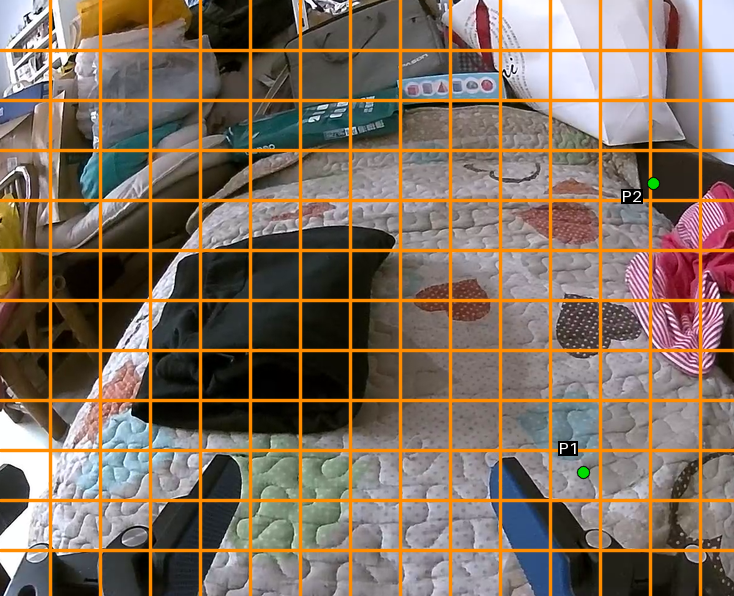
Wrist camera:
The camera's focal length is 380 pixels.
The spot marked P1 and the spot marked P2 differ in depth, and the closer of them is the spot marked P1.
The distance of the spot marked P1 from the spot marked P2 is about 50 centimetres.
